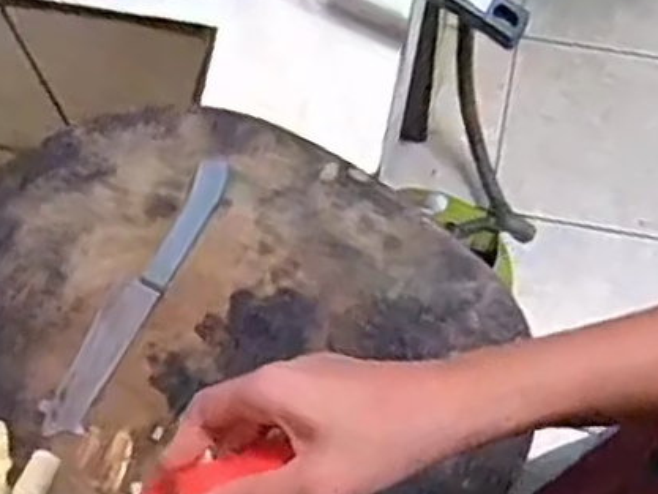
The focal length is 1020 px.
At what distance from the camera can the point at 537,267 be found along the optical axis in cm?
146.8

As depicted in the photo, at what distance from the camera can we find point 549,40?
1.56 metres

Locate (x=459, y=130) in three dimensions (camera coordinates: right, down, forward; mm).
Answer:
(186, -165, 1465)

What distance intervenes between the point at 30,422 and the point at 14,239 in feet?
0.37

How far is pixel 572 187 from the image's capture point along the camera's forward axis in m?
1.46

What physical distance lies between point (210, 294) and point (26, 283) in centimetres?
10.9

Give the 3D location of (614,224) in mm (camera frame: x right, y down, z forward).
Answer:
(405, -31, 1462)

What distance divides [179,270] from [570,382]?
0.27 m

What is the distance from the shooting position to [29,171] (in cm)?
62.4

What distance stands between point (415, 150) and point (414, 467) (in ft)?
3.66

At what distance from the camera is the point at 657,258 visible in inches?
57.68

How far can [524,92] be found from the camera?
1509 millimetres

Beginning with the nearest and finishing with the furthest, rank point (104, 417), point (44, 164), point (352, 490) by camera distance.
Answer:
point (352, 490) → point (104, 417) → point (44, 164)

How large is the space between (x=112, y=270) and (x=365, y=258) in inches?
5.83

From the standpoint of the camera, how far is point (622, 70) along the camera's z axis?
5.059 feet

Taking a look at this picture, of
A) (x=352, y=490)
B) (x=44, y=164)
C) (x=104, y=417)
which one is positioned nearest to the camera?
(x=352, y=490)

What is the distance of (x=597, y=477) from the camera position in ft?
1.58

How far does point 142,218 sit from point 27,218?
0.226 feet

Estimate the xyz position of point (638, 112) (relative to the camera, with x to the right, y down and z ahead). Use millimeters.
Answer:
(451, -195, 1510)

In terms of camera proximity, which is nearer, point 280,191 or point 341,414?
point 341,414

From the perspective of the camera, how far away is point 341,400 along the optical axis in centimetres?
40.1

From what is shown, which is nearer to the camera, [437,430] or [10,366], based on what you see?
[437,430]
